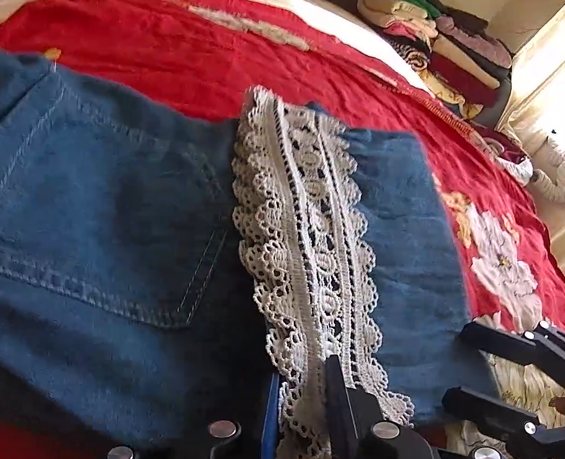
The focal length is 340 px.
If you measured straight from pixel (92, 297) to pixel (290, 257) with a ruler, what would you get? Answer in metres.

0.079

Which object, pixel (324, 88) or pixel (409, 32), has more distance to the camera?

pixel (409, 32)

Tell me how far into the scene pixel (290, 257) sits, measured from the camera. Answer in metres.

0.138

What's the extra depth of pixel (293, 355) beyond pixel (163, 435)? Answer in metres.

0.029

Of pixel (238, 10) and pixel (92, 297), which has the smaller depth?

pixel (92, 297)

Please compute the straight-line distance between pixel (293, 355) and pixel (238, 10). Answer in metres.

0.580

